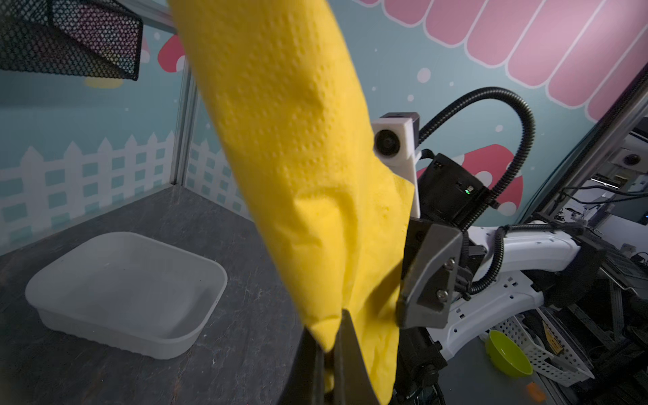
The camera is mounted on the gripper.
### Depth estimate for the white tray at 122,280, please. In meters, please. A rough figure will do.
0.43m

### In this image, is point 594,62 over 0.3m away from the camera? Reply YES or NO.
YES

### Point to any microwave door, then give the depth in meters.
not in this picture

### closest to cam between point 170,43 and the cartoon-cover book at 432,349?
cartoon-cover book not found

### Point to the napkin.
298,140

